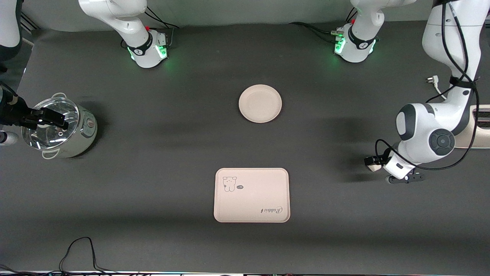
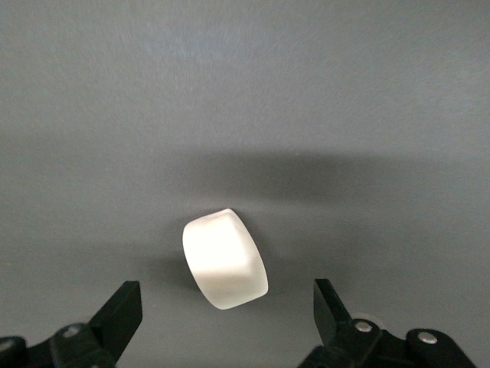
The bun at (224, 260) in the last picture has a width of 4 cm.
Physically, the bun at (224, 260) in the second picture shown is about 6 cm in length.
